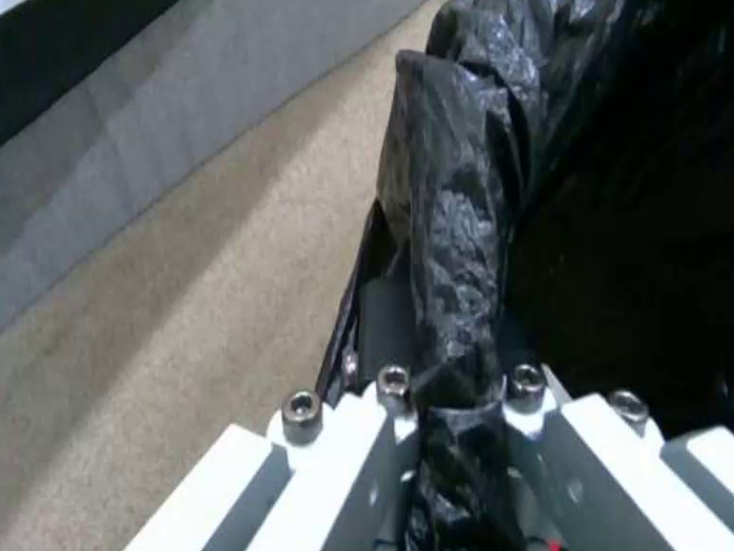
The surface at (25,364) appears at a camera distance of 46.8 cm.
The distance between the lens and the surface at (323,193) is 57.6 cm.
Between the surface at (4,27) and the surface at (71,375), the object deeper in the scene is the surface at (71,375).
The distance from the camera to the surface at (113,311) comes out to 49.6 cm.
The range from the camera to the surface at (280,168) is 59.2 cm.
Measured from the camera, the surface at (290,313) is 50.2 cm away.
